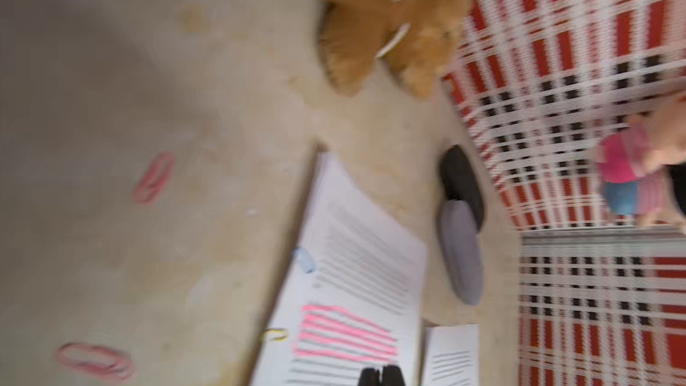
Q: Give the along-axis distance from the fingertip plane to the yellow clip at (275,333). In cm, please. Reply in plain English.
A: The approach-axis offset between the TCP and the yellow clip at (275,333) is 8.7 cm.
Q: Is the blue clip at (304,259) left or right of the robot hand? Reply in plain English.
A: For alignment with the blue clip at (304,259), the direction of travel is left.
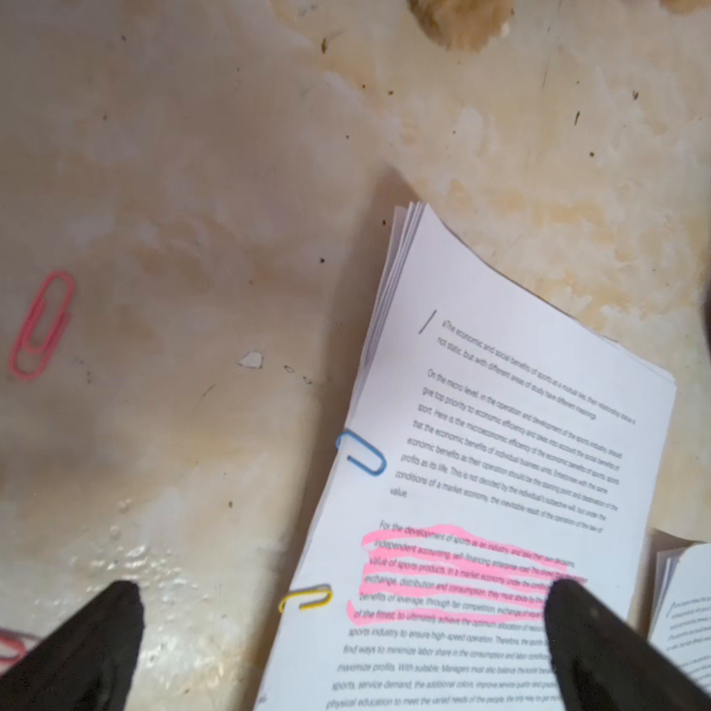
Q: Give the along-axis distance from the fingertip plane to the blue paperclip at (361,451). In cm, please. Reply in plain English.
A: The approach-axis offset between the TCP and the blue paperclip at (361,451) is 6.5 cm.
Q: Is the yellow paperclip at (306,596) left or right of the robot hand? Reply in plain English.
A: For alignment with the yellow paperclip at (306,596), the direction of travel is left.
